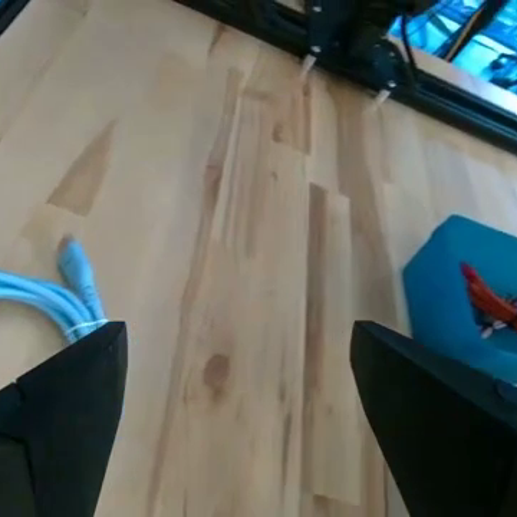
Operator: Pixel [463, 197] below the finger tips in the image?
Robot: No.
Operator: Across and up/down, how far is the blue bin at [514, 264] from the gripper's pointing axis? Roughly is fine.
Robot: Right 11 inches / down 4 inches.
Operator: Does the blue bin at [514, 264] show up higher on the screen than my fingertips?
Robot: Yes.
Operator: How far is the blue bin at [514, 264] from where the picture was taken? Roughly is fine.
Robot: Roughly 17 inches.
